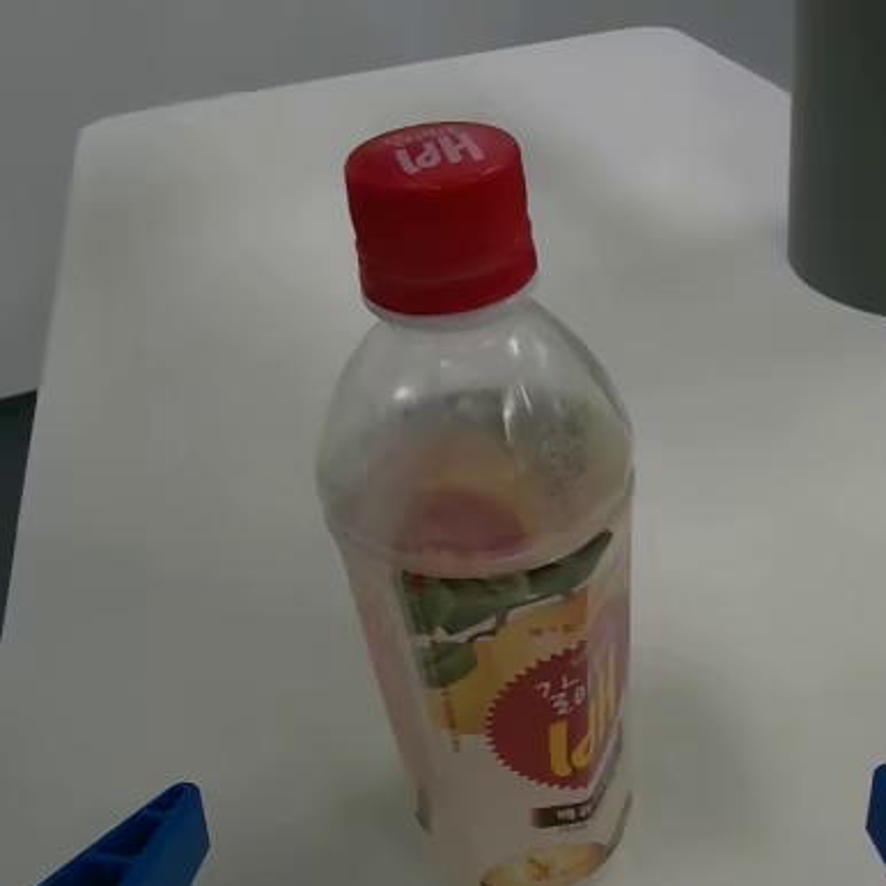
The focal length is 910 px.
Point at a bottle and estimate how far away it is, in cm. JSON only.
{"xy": [476, 490], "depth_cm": 16.6}
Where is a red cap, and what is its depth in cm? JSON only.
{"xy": [425, 219], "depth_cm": 14.3}
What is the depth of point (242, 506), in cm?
41.0
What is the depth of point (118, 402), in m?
0.478
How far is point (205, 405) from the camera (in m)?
0.474
